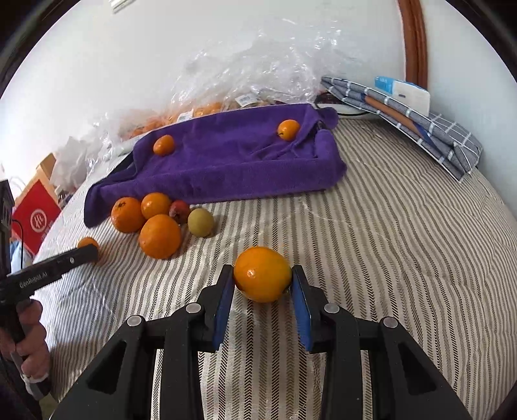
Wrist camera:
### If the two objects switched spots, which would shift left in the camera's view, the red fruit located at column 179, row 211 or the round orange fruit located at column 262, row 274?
The round orange fruit

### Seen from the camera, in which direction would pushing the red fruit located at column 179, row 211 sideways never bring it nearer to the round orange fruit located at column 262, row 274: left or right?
Left

